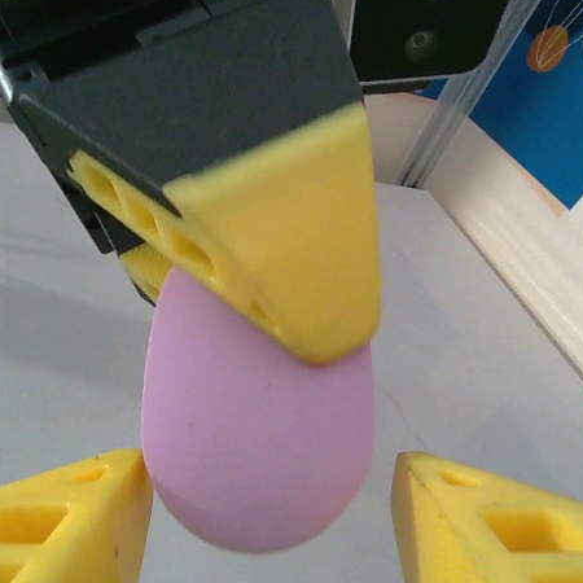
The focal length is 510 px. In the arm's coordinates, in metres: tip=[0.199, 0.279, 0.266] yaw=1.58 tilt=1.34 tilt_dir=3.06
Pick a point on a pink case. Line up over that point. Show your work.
Pink case: at (255, 435)
Going straight down, the gripper lands at: (273, 474)
Error right in the image ≈ -0.008 m
Error up in the image ≈ -0.002 m
Image right, in the arm's axes = (cos(yaw), sin(yaw)) = (cos(1.58), sin(1.58)) = (-0.009, 1.000)
Image up, in the arm's axes = (-sin(yaw), cos(yaw)) = (-1.000, -0.009)
Move = error right × image right + error up × image up = -0.008 × (-0.009, 1.000) + (-0.002) × (-1.000, -0.009) = (0.002, -0.008) m
Target = tip + move = (0.199, 0.279) + (0.002, -0.008) = (0.201, 0.271) m
Distance to move = √(0.002² + (-0.008)²) = 0.008 m
Already lined up (within 0.02 m)? 0.008 < 0.02, so yes
